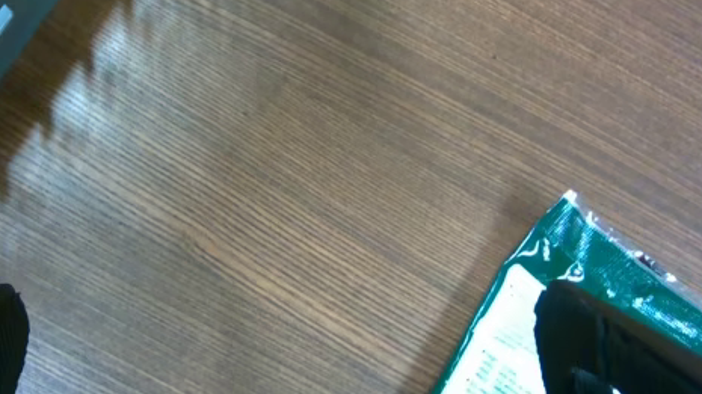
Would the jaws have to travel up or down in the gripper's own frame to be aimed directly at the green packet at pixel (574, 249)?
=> down
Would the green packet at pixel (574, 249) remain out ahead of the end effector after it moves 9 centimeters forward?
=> yes
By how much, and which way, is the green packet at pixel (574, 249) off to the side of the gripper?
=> 15.0 centimeters to the right
